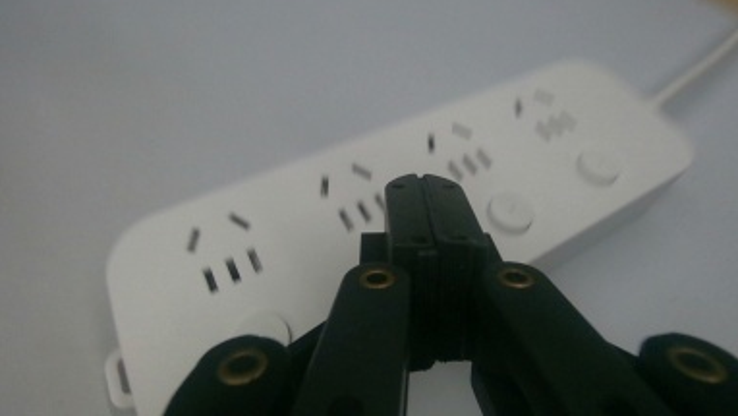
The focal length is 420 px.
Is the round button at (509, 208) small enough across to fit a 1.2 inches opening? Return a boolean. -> True
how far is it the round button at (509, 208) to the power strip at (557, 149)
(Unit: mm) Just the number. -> 35
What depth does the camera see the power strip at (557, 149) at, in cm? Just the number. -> 15
